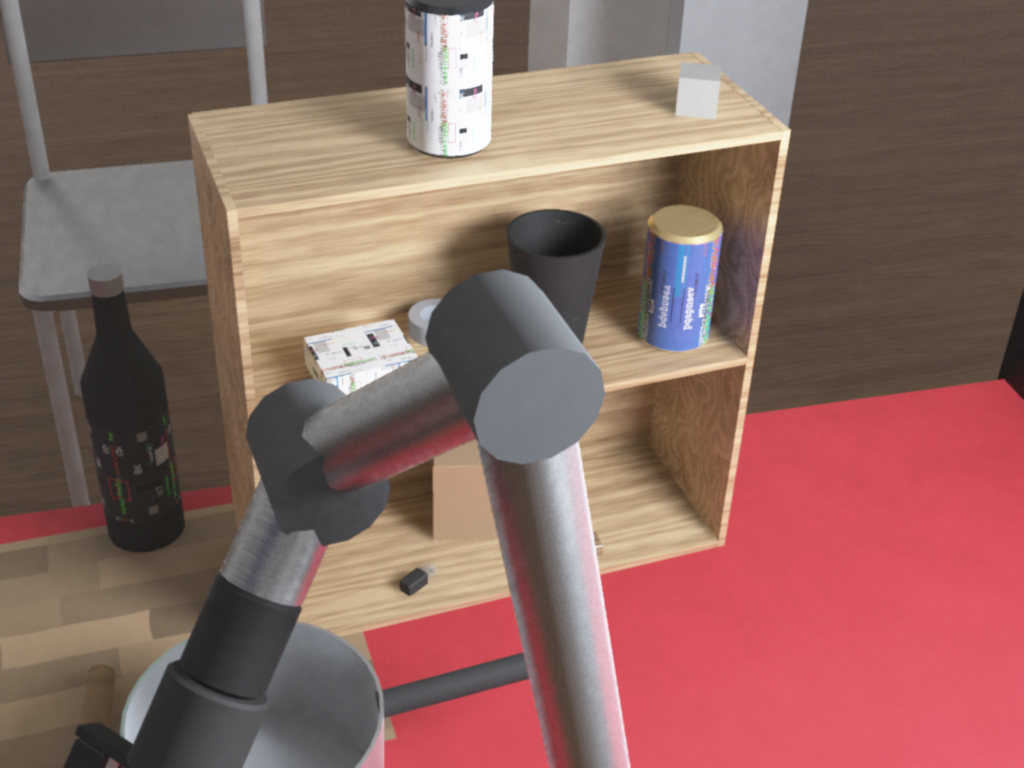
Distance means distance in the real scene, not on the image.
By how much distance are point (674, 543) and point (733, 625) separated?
115mm

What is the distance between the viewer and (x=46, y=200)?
2.33 metres

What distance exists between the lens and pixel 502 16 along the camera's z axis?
4294 millimetres

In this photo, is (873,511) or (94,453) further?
(873,511)

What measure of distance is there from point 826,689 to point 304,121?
0.68 meters

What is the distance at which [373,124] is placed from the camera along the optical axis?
1.13m

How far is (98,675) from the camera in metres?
1.21

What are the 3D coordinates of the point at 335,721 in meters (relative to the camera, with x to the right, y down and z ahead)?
(-0.152, 0.291, 1.196)

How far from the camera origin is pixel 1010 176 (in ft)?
11.53

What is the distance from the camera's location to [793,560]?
1.40 meters

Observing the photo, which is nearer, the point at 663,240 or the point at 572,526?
the point at 572,526

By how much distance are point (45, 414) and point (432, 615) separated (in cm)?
151.9

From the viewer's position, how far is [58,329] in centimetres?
283.3

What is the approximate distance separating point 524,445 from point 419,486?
87.3 cm

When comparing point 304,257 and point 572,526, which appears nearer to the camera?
point 572,526

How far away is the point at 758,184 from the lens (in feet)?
3.92

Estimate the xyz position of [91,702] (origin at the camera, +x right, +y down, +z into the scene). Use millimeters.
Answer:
(-360, 272, 1189)
